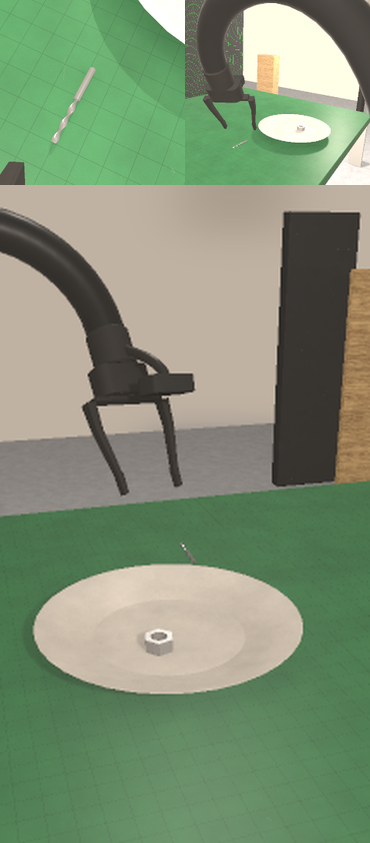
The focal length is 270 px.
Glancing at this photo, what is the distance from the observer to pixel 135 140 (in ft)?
0.66

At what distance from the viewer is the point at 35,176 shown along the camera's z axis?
0.19 meters

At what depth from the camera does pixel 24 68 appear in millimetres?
207

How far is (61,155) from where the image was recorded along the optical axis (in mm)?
193

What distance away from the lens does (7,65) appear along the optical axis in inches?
8.12

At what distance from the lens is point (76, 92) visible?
0.677 ft

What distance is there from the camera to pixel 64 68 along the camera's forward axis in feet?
0.69

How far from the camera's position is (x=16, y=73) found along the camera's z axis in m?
0.20

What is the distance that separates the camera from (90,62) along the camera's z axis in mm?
214

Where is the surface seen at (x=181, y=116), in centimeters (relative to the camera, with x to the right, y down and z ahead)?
(6.7, 1.8, 21.0)

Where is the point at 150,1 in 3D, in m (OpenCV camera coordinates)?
(0.044, -0.070, 0.211)
